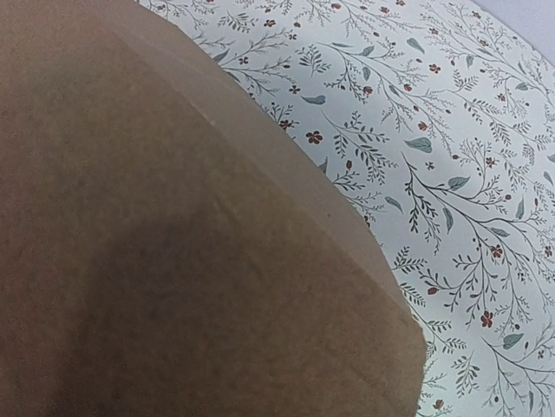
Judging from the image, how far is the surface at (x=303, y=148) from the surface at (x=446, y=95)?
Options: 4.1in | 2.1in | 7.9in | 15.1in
7.9in
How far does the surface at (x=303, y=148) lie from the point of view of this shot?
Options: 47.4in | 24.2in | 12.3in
12.3in
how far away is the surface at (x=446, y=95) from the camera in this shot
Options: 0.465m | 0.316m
0.316m
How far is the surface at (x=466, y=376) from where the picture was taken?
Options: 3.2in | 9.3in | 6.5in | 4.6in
9.3in
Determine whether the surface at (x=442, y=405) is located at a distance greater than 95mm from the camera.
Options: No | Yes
Yes
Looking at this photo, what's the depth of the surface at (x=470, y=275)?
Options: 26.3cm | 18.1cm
26.3cm
